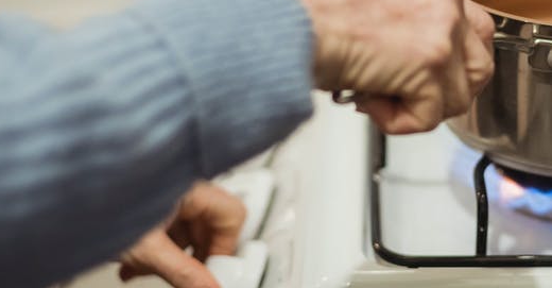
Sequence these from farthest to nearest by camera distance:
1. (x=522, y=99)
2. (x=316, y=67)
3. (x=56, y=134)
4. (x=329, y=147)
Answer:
(x=329, y=147) > (x=522, y=99) > (x=316, y=67) > (x=56, y=134)

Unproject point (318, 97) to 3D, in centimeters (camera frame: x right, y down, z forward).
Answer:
(3, -3, 80)

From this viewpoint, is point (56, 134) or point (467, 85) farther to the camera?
point (467, 85)

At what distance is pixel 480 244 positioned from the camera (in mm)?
608

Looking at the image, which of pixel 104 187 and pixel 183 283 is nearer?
pixel 104 187

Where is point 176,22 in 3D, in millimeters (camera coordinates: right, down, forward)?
(-37, -46, 440)

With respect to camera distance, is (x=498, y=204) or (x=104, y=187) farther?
(x=498, y=204)

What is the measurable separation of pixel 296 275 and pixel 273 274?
1.3 inches

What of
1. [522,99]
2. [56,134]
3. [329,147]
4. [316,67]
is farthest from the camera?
[329,147]

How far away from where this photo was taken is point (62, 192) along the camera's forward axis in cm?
41

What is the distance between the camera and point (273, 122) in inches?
17.8

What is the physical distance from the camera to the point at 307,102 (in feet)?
1.50

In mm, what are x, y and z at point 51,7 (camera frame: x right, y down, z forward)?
(-215, -131, 1135)

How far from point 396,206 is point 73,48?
0.30 m

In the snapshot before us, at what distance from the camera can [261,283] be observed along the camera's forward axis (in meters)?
0.68

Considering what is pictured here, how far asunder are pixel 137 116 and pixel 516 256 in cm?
27

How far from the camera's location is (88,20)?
17.7 inches

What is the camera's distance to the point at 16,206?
0.40 meters

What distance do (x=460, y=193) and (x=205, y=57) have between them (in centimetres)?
29

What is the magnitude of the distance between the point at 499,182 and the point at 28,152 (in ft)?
1.19

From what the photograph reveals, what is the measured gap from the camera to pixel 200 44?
1.44 ft

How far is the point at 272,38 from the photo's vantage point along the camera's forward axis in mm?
455

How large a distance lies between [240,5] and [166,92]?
2.0 inches
